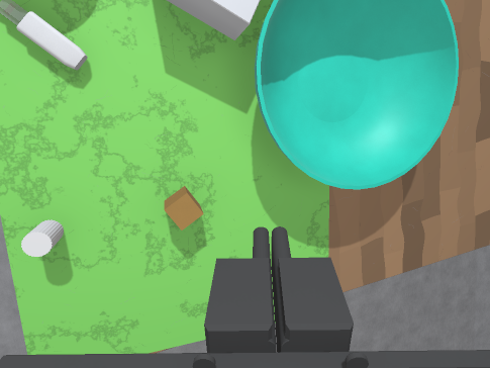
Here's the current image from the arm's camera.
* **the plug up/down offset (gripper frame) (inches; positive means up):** 3.2
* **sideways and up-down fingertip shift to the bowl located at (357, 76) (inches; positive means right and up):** [3.6, 1.8]
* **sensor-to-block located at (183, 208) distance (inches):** 9.5
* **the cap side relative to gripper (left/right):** left
